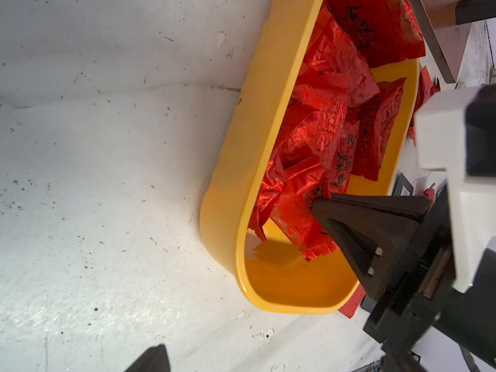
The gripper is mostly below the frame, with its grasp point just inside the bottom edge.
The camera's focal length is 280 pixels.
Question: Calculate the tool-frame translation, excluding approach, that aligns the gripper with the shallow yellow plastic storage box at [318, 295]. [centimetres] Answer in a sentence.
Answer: The alignment correction needed for the shallow yellow plastic storage box at [318, 295] in the gripper's frame is 3.3 cm right and 8.8 cm down.

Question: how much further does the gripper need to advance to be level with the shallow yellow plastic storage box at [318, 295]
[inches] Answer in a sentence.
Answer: Depth-wise, along the approach, the shallow yellow plastic storage box at [318, 295] lies in front of the fingers by 4.8 in.

